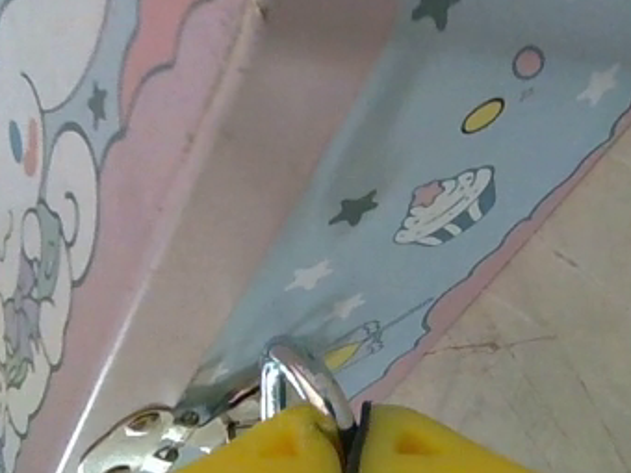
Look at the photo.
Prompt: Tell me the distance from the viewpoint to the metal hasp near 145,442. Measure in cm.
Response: Approx. 11 centimeters

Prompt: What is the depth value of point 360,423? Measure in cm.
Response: Approx. 9 centimeters

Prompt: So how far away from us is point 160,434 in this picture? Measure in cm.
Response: Approx. 11 centimeters

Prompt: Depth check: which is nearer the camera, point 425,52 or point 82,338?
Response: Point 425,52

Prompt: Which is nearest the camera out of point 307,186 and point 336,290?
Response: Point 307,186

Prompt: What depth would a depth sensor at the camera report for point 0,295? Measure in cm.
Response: Approx. 13 centimeters

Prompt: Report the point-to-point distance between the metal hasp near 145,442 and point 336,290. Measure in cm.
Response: Approx. 4 centimeters

